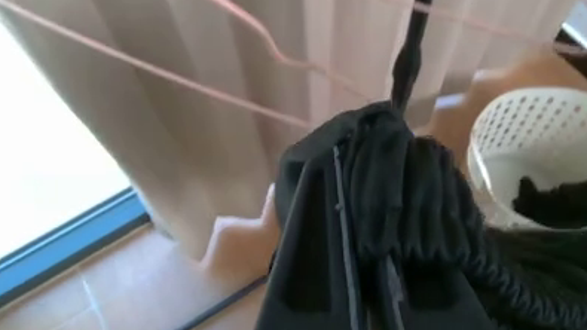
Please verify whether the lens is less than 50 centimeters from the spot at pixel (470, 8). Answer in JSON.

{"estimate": false}

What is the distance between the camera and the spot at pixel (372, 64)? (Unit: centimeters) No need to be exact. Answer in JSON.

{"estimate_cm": 111}

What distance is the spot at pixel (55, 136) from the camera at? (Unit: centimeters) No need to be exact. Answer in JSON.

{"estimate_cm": 111}

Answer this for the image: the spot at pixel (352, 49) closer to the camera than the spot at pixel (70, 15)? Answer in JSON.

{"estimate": false}

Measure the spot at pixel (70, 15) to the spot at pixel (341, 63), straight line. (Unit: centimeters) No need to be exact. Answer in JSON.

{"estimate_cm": 61}

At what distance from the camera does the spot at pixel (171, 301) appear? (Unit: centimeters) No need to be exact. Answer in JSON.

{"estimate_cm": 132}

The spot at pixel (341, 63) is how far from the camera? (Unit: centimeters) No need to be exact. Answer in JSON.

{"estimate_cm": 111}

